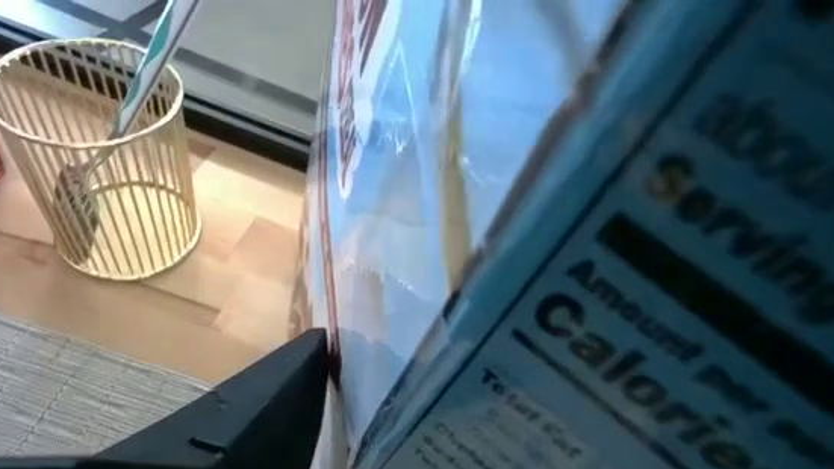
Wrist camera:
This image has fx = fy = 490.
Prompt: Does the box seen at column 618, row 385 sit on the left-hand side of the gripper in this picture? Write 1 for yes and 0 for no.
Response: 0

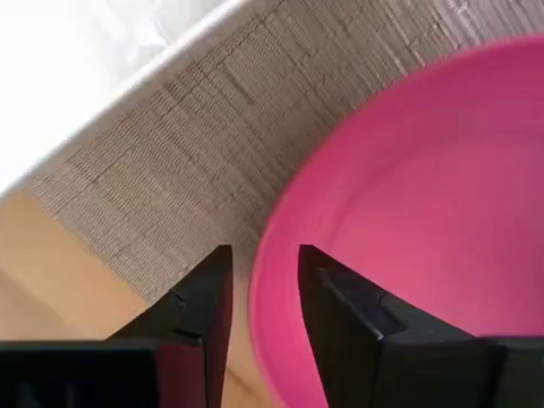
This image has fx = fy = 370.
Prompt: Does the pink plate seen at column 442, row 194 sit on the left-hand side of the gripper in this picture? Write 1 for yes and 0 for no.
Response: 0

